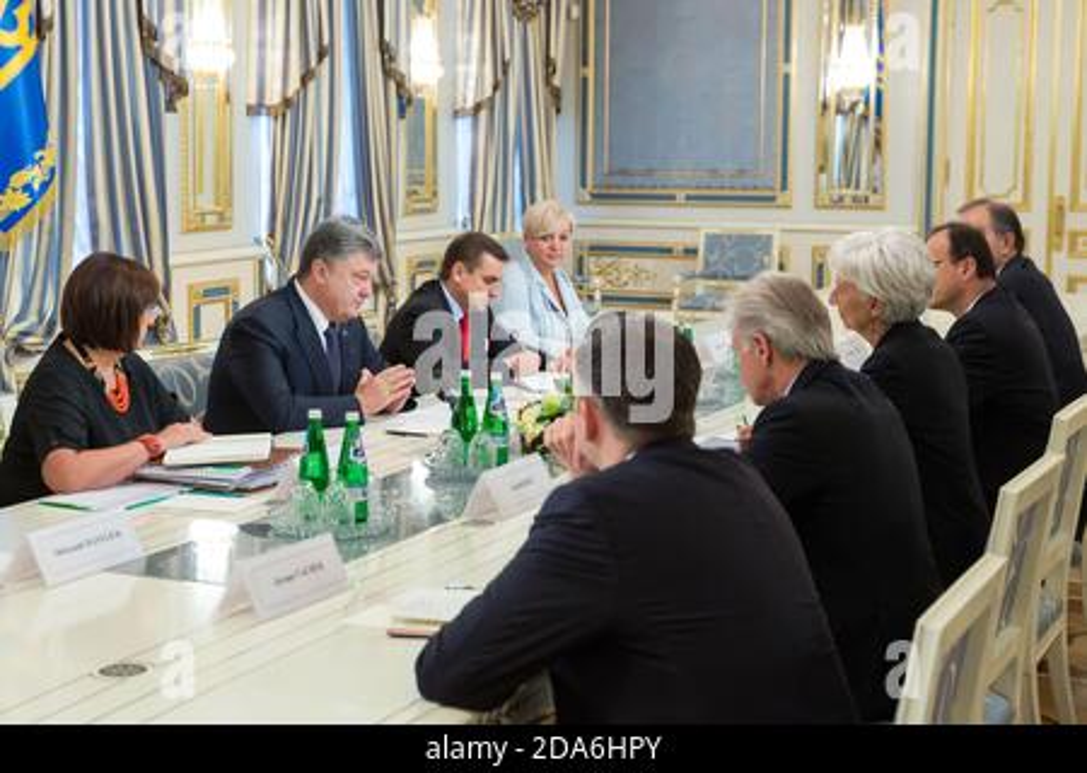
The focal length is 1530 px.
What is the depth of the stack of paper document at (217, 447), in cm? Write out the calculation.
Opposite edges: (165, 454), (272, 448)
Real size ~ 23.6 cm
Size in the image = sqrt((272 - 165)**2 + (454 - 448)**2) = 107 px
Distance from the camera = focal length * real size / size in the image = 1530 * 23.6 / 107 = 337.5 cm
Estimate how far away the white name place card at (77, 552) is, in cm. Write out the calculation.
Opposite edges: (34, 561), (135, 529)
Real size ~ 18.2 cm
Size in the image = sqrt((135 - 34)**2 + (561 - 529)**2) = 106 px
Distance from the camera = focal length * real size / size in the image = 1530 * 18.2 / 106 = 262.7 cm
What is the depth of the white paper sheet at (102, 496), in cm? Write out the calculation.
Opposite edges: (40, 503), (180, 488)
Real size ~ 29.2 cm
Size in the image = sqrt((180 - 40)**2 + (503 - 488)**2) = 141 px
Distance from the camera = focal length * real size / size in the image = 1530 * 29.2 / 141 = 316.9 cm
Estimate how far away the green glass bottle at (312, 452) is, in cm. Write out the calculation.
Opposite edges: (317, 409), (317, 493)
Real size ~ 16.1 cm
Size in the image = 493 - 409 = 84 px
Distance from the camera = focal length * real size / size in the image = 1530 * 16.1 / 84 = 293.3 cm
